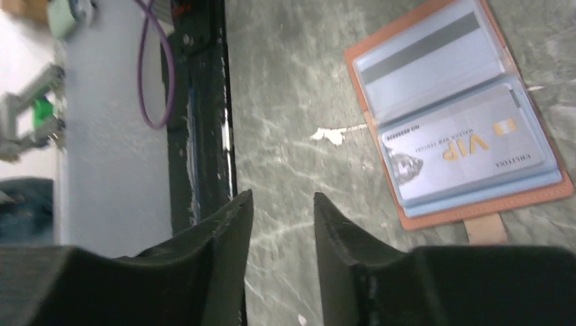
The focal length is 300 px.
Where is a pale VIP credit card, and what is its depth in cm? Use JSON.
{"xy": [469, 142], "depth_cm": 19.6}
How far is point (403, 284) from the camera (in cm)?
3.7
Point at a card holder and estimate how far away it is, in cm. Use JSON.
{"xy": [435, 58], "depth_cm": 21.2}
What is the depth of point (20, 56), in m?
1.452
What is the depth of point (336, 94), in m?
0.269
